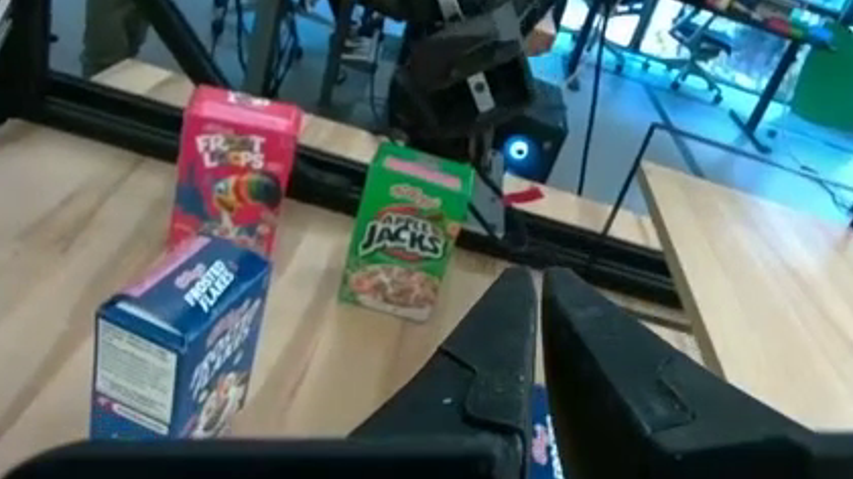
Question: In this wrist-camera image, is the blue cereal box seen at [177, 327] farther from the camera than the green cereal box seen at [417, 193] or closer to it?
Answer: Closer.

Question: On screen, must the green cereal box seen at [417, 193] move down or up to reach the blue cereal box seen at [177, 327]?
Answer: Down.

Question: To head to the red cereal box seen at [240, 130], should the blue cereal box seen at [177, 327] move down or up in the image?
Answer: Up.

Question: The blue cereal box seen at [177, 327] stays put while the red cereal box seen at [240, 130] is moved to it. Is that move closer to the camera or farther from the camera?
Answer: Closer.

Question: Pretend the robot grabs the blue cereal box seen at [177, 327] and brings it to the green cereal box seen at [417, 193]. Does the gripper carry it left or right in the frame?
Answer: Right.

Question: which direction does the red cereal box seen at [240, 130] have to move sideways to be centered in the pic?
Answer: Right.

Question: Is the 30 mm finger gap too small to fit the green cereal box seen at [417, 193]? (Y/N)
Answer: Y.

